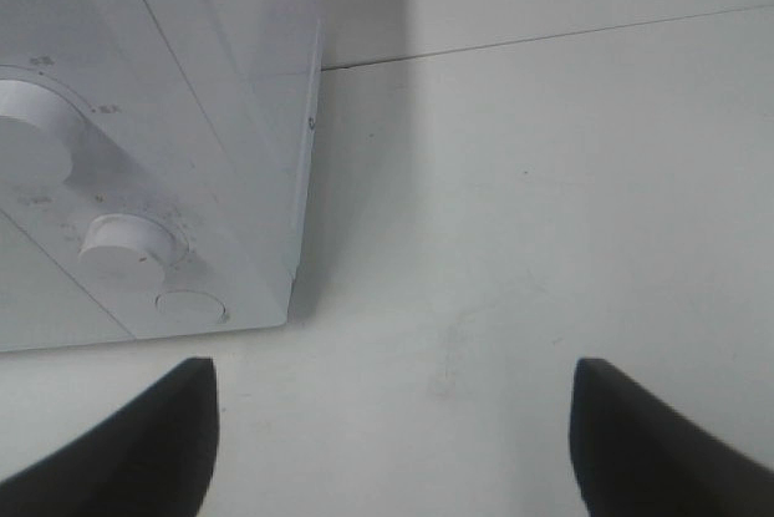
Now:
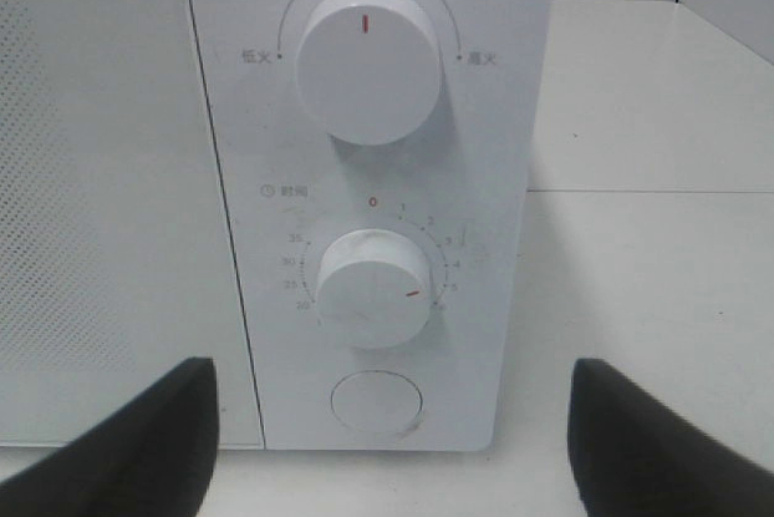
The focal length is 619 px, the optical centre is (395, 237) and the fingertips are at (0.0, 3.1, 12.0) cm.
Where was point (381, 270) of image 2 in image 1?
[111, 250]
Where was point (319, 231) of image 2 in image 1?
[75, 219]
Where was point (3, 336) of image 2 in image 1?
out of view
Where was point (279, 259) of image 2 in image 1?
[62, 238]
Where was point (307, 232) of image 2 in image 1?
[68, 221]
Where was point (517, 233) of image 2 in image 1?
[215, 203]
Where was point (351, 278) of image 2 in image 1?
[99, 254]
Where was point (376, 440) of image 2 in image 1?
[206, 327]
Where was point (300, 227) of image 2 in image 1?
[61, 219]
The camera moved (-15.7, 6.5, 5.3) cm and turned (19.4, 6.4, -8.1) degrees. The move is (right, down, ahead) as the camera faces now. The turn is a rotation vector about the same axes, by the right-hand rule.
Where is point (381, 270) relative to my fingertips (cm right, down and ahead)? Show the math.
Same point in image 1: (111, 250)
Lens distortion: small
Corrected for the turn = (111, 250) rotated by (-19.4, -6.4, 8.1) degrees = (-13, 425)
Parallax in x = -13 - 381 = -394 px
Pixels from centre = -13 - 395 = -408 px
Depth = (focal length × move right - pixels from centre × move ahead) / parallax = (619 × (-15.7) - (-408) × 5.3) / (-394) = (-9718.3 - (-2162.4)) / (-394) = -7555.9 / (-394) = 19.2 cm
Right of the camera = (x - centre x) × depth / focal length = (381 - 395) × 19.2 / 619 = -0.4 cm
Down from the camera = (y - centre y) × depth / focal length = (270 - 237) × 19.2 / 619 = 1.0 cm
Offset = (right, down, depth) - fingertips = (-0.4, 1.0, 19.2) - (0.0, 3.1, 12.0) = (-0.4, -2.1, 7.2) cm
Between the fingers? no
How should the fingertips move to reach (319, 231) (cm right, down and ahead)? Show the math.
Same point in image 1: (75, 219)
Lens distortion: small
Corrected for the turn = (75, 219) rotated by (-19.4, -6.4, 8.1) degrees = (-42, 384)
Parallax in x = -42 - 319 = -361 px
Pixels from centre = -42 - 395 = -437 px
Depth = (focal length × move right - pixels from centre × move ahead) / parallax = (619 × (-15.7) - (-437) × 5.3) / (-361) = (-9718.3 - (-2316.1)) / (-361) = -7402.2 / (-361) = 20.5 cm
Right of the camera = (x - centre x) × depth / focal length = (319 - 395) × 20.5 / 619 = -2.5 cm
Down from the camera = (y - centre y) × depth / focal length = (231 - 237) × 20.5 / 619 = -0.2 cm
Offset = (right, down, depth) - fingertips = (-2.5, -0.2, 20.5) - (0.0, 3.1, 12.0) = (-2.5, -3.3, 8.5) cm
Between the fingers? no
